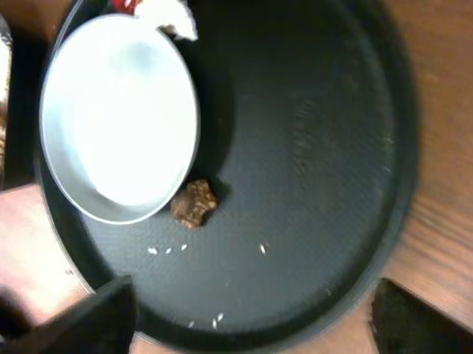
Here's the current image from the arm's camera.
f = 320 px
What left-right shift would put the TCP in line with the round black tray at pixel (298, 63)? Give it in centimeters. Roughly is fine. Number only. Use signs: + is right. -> +3
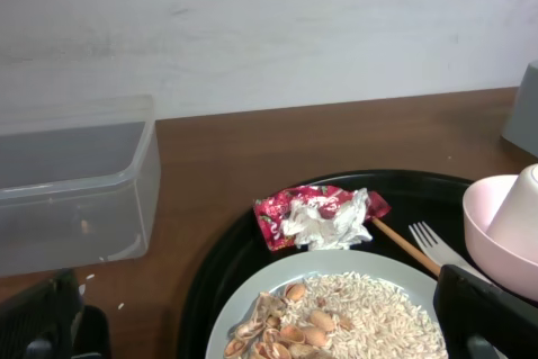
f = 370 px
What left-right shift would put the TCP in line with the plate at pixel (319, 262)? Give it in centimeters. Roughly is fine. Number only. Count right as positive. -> +5
